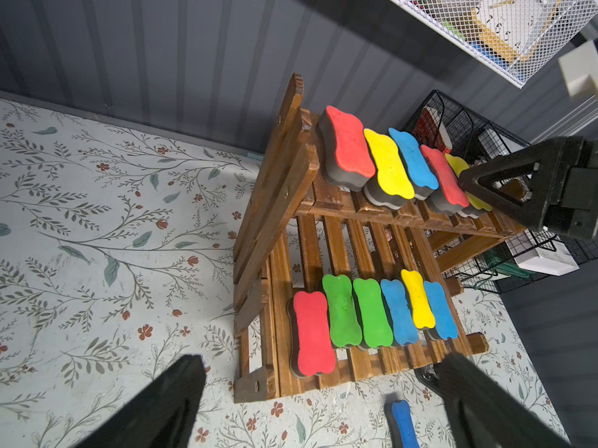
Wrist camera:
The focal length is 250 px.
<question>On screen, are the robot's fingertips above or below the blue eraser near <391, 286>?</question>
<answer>below</answer>
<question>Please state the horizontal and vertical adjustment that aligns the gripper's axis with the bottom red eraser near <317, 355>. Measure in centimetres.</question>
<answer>left by 0.1 / down by 11.0</answer>
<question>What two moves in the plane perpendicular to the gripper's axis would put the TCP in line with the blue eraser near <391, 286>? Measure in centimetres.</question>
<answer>right by 8.9 / down by 11.1</answer>
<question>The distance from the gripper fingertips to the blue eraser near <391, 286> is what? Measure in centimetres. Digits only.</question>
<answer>22.6</answer>
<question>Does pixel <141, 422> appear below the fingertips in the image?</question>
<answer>yes</answer>
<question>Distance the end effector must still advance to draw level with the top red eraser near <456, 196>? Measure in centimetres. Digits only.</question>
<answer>15.7</answer>
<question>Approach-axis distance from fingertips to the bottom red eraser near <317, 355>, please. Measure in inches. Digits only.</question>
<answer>3.4</answer>
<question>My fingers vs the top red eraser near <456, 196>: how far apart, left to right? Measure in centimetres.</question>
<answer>right by 12.9</answer>
